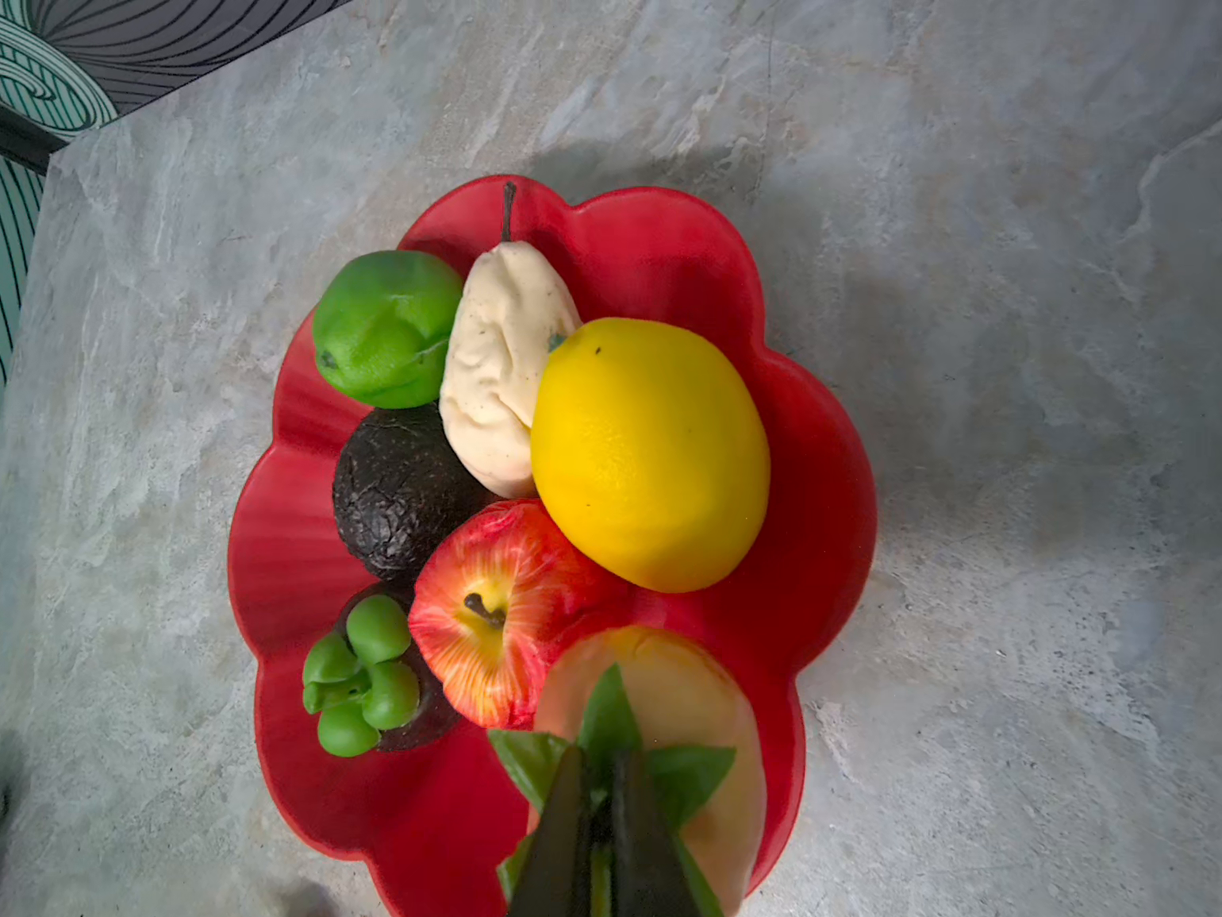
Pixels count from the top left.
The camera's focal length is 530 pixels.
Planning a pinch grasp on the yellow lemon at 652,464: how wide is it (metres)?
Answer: About 0.069 metres, judging by the image.
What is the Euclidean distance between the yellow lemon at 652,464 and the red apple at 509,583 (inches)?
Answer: They're about 2.3 inches apart.
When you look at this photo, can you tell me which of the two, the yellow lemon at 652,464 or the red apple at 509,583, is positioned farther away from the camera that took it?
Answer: I think the red apple.
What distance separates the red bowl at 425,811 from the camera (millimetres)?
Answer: Close to 200 millimetres.
